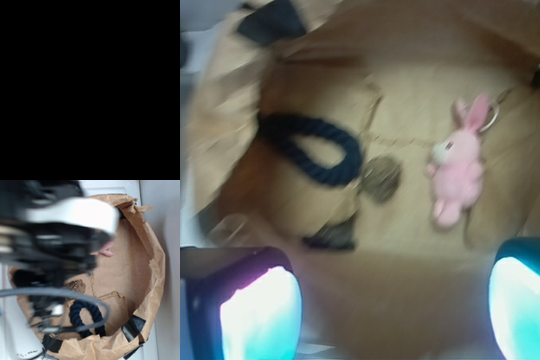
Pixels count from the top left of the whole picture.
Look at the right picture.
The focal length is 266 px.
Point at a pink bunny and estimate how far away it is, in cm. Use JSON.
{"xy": [456, 167], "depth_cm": 21.2}
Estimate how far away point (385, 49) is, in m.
0.236
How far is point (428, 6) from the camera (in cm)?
18.9
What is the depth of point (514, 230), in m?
0.232
